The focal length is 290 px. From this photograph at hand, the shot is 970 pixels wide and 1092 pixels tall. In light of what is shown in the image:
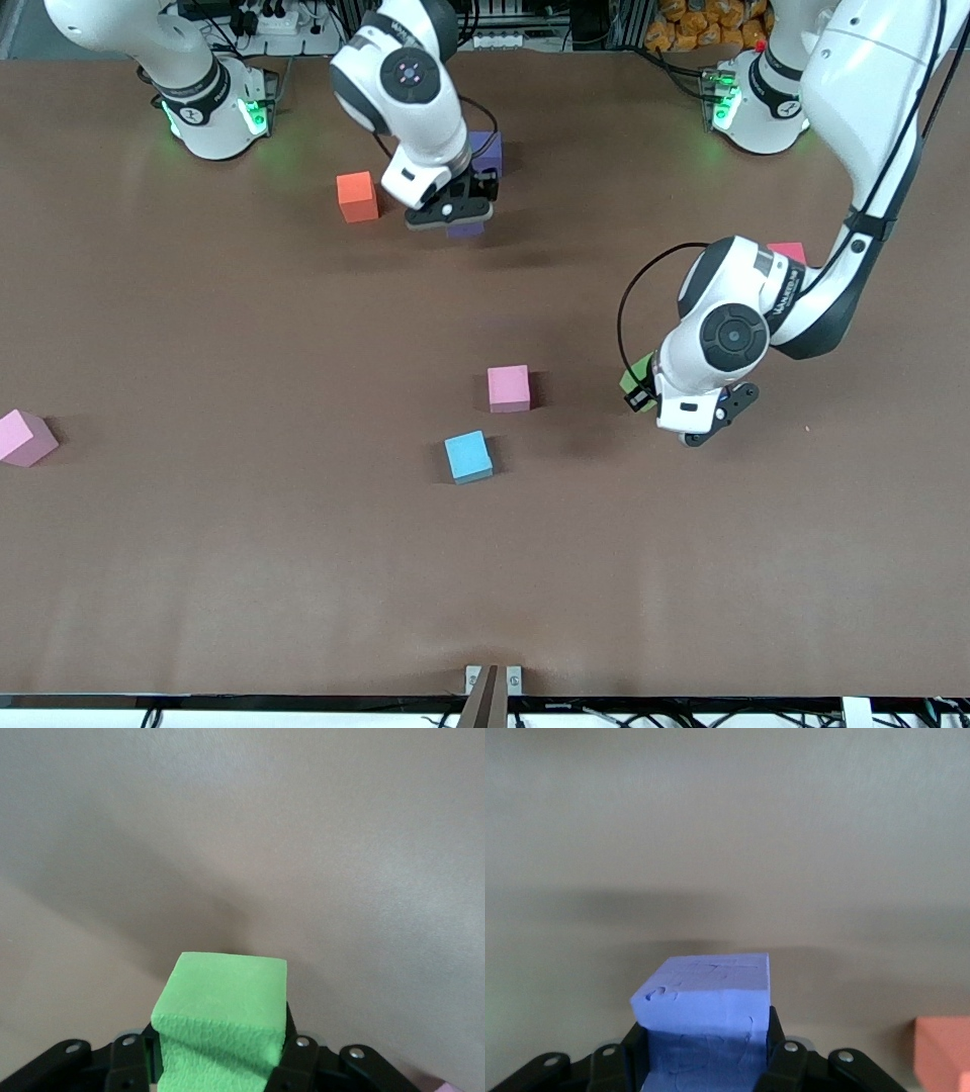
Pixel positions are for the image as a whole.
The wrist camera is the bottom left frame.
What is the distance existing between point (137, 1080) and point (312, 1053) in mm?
61

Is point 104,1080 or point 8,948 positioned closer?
point 104,1080

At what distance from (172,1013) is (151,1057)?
1.9 centimetres

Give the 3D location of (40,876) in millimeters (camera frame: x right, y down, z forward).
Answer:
(-152, -28, 216)

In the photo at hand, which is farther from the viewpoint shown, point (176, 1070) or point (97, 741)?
point (97, 741)

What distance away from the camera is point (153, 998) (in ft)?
0.777

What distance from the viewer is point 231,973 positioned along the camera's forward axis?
148mm

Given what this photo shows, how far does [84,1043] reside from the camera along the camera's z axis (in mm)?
110

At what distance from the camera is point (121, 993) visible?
0.783 ft

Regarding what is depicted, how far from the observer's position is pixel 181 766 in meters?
0.185

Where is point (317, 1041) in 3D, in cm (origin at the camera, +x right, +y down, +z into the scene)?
(5.8, 10.1, 23.1)

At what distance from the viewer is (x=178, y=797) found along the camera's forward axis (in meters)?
0.191

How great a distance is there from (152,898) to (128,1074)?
0.463 feet

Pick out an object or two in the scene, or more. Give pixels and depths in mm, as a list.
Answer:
- green block (221, 1019): 118 mm

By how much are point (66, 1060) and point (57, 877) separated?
15.7 cm

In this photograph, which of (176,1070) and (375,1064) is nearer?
(375,1064)

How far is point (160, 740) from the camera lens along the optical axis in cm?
18.2

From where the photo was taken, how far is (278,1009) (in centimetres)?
12.6
